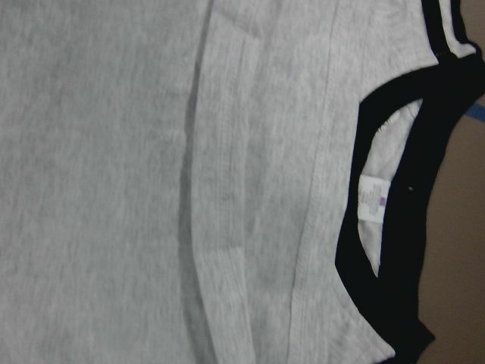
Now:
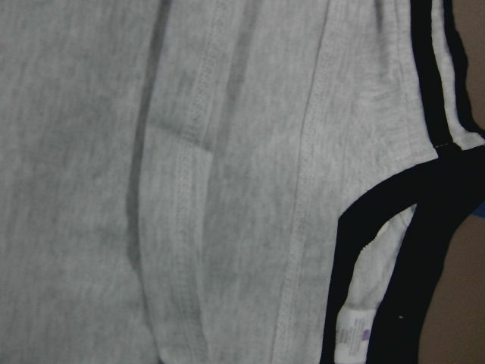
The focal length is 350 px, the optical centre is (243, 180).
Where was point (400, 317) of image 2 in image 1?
[410, 188]
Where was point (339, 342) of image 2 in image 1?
[361, 201]
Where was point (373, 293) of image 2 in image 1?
[387, 166]
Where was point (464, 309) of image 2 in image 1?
[464, 189]
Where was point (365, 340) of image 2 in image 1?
[382, 206]
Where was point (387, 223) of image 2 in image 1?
[398, 112]
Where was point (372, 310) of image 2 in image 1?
[387, 181]
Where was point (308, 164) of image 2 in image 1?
[336, 59]
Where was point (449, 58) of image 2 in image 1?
out of view
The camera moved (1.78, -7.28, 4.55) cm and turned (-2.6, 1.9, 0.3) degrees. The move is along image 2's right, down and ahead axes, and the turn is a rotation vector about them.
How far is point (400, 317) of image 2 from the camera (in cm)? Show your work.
Same point in image 1: (410, 188)
Lens distortion: small
Without the rotation = (410, 188) rotated by (2.6, -1.9, -0.3) degrees = (396, 171)
Parallax in y = 171 - 317 = -146 px
Pixels from centre = 171 - 180 = -9 px
Depth = (focal length · move down - pixels from centre · move ahead) / parallax = (350 · (-7.28) - (-9) · 4.55) / (-146) = (-2548 - (-40.95)) / (-146) = -2507.05 / (-146) = 17.2 cm
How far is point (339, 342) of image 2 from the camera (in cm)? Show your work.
Same point in image 1: (361, 201)
Lens distortion: small
Without the rotation = (361, 201) rotated by (2.6, -1.9, -0.3) degrees = (348, 184)
Parallax in y = 184 - 342 = -158 px
Pixels from centre = 184 - 180 = 4 px
Depth = (focal length · move down - pixels from centre · move ahead) / parallax = (350 · (-7.28) - 4 · 4.55) / (-158) = (-2548 - 18.2) / (-158) = -2566.2 / (-158) = 16.2 cm
